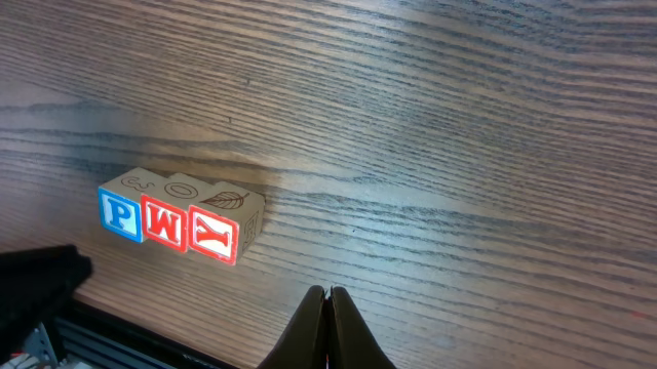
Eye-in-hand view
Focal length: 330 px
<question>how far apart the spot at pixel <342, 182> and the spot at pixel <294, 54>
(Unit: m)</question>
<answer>0.067</answer>
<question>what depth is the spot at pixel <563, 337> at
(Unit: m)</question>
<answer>0.173</answer>
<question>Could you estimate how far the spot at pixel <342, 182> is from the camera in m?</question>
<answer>0.173</answer>
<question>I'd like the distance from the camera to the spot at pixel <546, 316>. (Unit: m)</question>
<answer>0.170</answer>
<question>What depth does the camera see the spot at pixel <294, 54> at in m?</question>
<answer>0.152</answer>
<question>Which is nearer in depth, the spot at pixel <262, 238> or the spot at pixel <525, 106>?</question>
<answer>spot at pixel <525, 106></answer>
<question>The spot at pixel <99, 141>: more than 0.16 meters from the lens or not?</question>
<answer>Yes</answer>
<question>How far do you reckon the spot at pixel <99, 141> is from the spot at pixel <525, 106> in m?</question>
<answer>0.242</answer>
